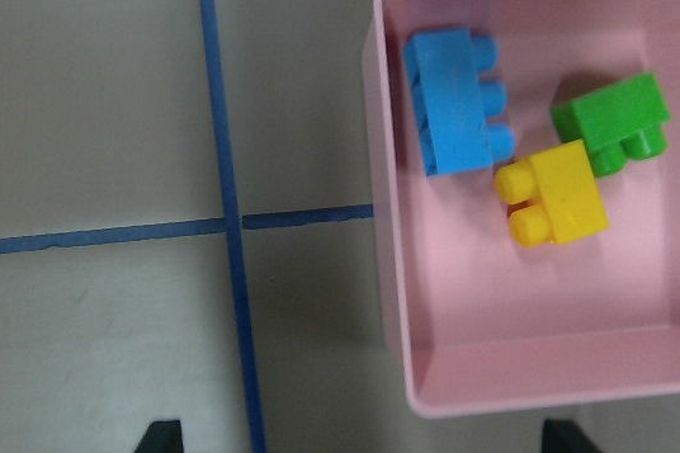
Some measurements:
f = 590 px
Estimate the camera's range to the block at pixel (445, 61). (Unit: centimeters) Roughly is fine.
About 38 cm

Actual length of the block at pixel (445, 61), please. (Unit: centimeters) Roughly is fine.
About 9 cm

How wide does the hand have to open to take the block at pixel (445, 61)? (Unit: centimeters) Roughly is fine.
About 6 cm

